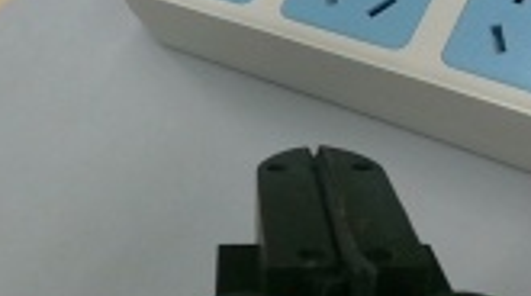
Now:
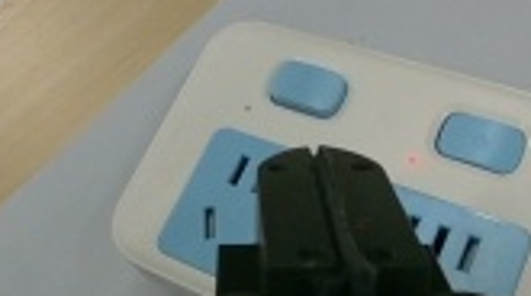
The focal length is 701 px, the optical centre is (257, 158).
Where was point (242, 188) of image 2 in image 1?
out of view
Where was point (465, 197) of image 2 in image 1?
out of view
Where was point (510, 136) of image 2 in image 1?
out of view
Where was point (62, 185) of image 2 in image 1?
out of view
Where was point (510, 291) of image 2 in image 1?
out of view
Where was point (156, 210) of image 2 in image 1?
out of view
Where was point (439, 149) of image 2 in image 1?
out of view
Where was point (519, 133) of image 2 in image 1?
out of view
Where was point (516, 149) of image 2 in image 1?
out of view
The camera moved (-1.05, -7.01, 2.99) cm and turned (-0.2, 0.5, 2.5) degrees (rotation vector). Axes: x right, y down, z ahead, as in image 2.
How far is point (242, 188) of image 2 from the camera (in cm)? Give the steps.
In image 1: out of view, so can't triangulate
Estimated depth ≈ 16.2 cm
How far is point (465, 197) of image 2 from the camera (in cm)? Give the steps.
In image 1: out of view, so can't triangulate
Estimated depth ≈ 14.8 cm
